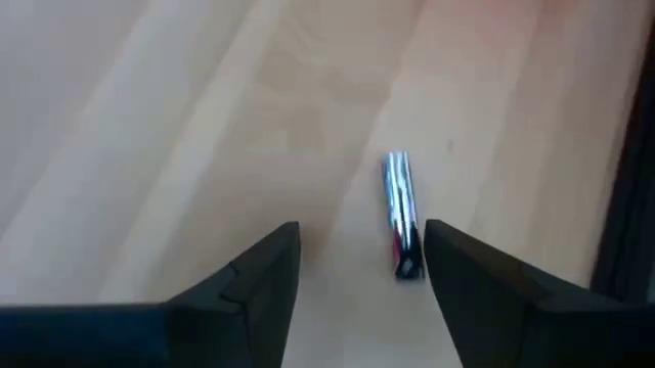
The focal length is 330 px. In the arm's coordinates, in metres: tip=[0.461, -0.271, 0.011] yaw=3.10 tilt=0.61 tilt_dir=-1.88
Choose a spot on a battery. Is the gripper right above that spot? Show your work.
Battery: pixel (400, 213)
Going straight down, the gripper lands at: (351, 240)
Offset right in the picture: about 0.018 m
Offset up in the picture: about 0.010 m
Picture right, in the arm's axes = (cos(yaw), sin(yaw)) = (cos(3.10), sin(3.10)) = (-0.999, 0.042)
Picture up, in the arm's axes = (-sin(yaw), cos(yaw)) = (-0.042, -0.999)
Move = offset right * picture right + offset up * picture up = 0.018 * (-0.999, 0.042) + 0.010 * (-0.042, -0.999) = (-0.018, -0.009) m
Target = tip + move = (0.461, -0.271) + (-0.018, -0.009) = (0.443, -0.280) m
Distance to move = sqrt((-0.018)^2 + (-0.009)^2) = 0.02012 m
Lined up (within 0.02 m)? 0.02012 >= 0.02, so no
